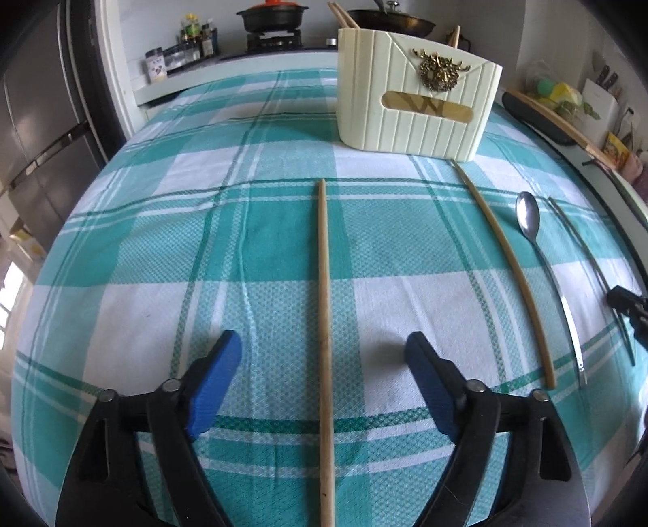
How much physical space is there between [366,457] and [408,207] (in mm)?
166

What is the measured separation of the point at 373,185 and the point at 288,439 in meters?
0.185

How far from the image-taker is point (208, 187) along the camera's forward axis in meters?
0.194

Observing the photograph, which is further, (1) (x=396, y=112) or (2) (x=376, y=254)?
(1) (x=396, y=112)

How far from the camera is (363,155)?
22.3 centimetres

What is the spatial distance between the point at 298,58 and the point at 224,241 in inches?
23.43

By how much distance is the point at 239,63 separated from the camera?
45.1 cm

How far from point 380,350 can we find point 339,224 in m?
0.088

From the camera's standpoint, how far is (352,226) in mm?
167

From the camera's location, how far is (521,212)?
0.166 metres

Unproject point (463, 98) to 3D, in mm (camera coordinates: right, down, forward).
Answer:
(133, -160, 167)

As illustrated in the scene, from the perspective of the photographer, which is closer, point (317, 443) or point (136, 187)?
point (317, 443)

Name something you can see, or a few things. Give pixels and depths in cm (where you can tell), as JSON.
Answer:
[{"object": "fridge", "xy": [36, 121]}, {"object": "wooden chopstick", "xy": [324, 316], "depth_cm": 12.7}, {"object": "metal spoon", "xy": [538, 251]}, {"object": "knife block", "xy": [599, 101]}, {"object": "pot", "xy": [275, 16]}, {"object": "cream utensil holder", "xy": [417, 109], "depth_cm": 18.6}]

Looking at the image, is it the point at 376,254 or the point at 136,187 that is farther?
the point at 136,187

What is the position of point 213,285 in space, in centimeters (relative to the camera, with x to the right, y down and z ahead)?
(-6.4, 1.0, 13.8)

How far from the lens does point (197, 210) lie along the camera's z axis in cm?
17.7

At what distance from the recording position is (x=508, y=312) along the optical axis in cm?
12.5

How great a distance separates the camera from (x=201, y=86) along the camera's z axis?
46.2 centimetres
